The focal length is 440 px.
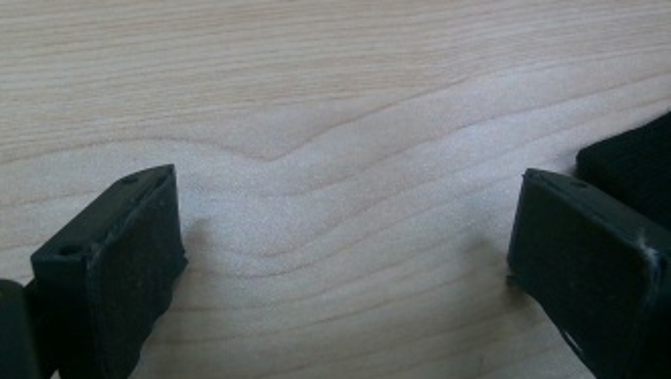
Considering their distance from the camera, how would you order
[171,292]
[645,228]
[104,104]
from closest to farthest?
[645,228]
[171,292]
[104,104]

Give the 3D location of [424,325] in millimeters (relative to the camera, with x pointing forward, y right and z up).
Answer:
(99, 19, -30)

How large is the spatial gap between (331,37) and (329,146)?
37 millimetres

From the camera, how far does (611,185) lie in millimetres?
100

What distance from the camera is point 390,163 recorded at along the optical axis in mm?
114

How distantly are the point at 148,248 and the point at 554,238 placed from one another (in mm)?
71

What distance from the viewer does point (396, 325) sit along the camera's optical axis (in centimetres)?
9.8

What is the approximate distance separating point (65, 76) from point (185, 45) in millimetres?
34

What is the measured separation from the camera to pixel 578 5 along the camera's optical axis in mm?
140

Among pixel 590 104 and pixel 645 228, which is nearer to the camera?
pixel 645 228

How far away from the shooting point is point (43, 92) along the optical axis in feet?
0.380

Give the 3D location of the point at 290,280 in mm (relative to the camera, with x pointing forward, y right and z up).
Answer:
(100, -10, -21)

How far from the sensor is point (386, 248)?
105 millimetres

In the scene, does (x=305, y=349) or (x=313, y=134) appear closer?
(x=305, y=349)

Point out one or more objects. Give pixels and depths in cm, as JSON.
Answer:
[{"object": "pale wooden desk", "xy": [301, 67], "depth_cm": 12.4}]

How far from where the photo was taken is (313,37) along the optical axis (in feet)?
0.423

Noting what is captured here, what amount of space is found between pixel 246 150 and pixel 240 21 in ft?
0.146

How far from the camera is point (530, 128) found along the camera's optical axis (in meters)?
0.121
